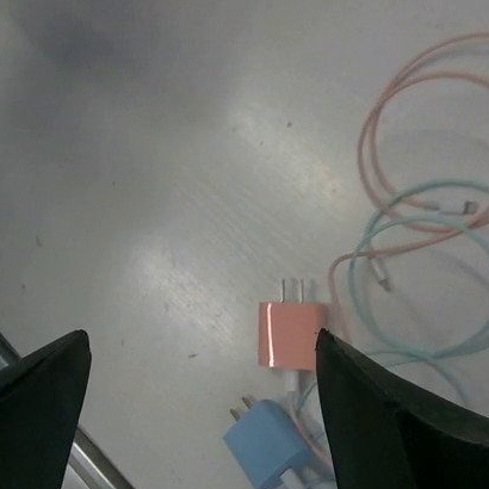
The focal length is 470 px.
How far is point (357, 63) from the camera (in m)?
0.32
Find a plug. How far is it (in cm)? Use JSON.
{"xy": [267, 446], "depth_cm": 29.7}
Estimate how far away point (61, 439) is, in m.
0.12
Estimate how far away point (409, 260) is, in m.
0.30
